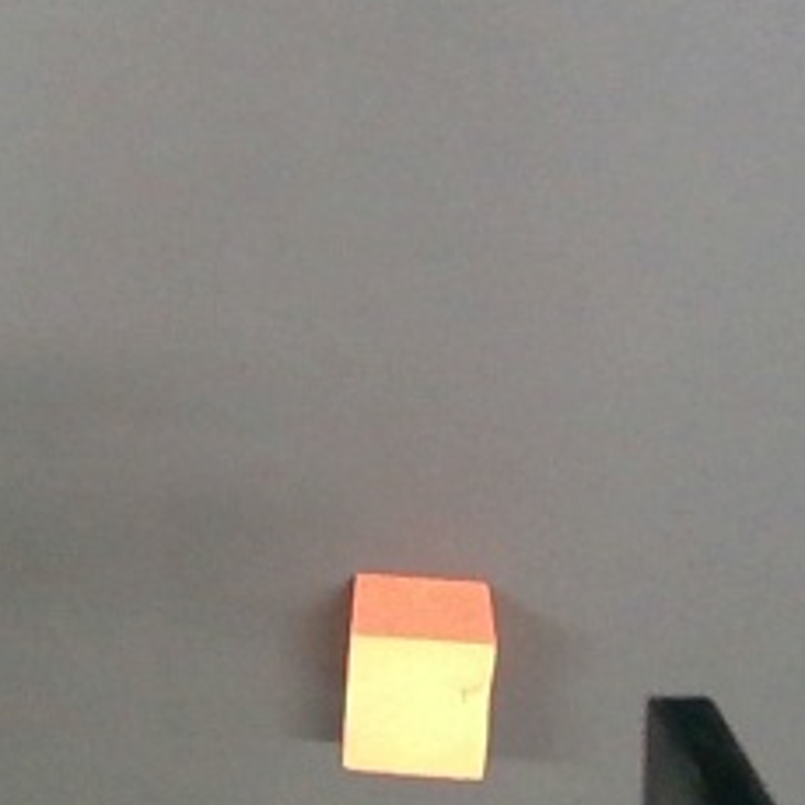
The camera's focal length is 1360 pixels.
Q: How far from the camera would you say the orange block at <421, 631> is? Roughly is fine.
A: around 57 centimeters
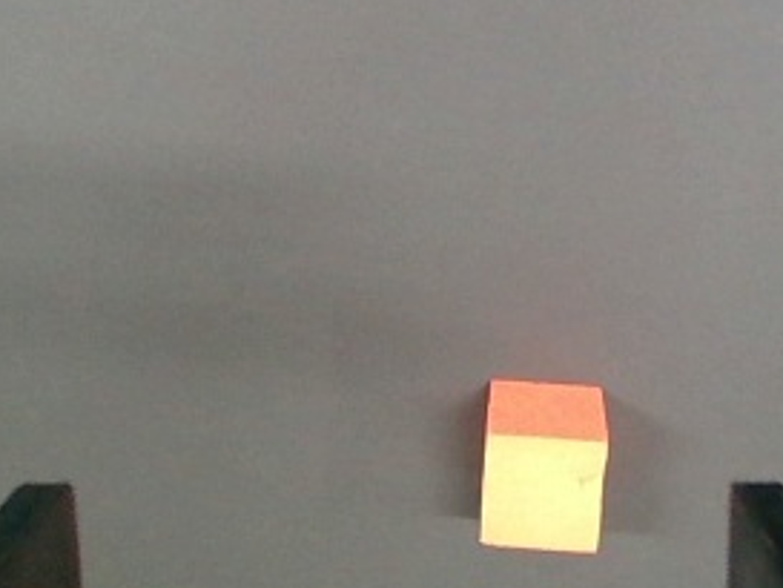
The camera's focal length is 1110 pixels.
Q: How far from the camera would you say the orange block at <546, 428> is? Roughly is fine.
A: around 56 centimeters
